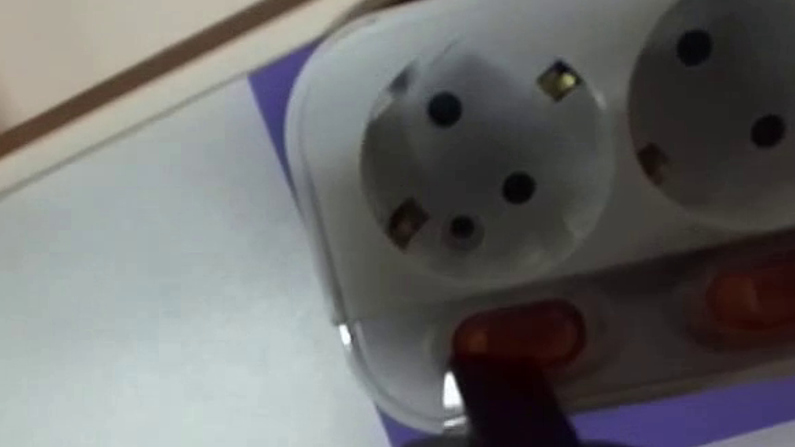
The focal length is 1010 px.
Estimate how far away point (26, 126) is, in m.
0.20
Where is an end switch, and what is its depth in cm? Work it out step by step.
Location: (517, 333)
Edge pixels: (467, 319), (586, 345)
Size in pixels = √((586 - 467)² + (345 - 319)²) = 122 px
Actual size ≈ 2.0 cm
Distance from the camera = focal length · actual size / size in pixels = 1010 · 2.0 / 122 = 16.6 cm
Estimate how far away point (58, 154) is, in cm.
18.1
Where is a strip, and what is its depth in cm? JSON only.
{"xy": [642, 257], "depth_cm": 16.1}
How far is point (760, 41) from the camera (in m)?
0.16
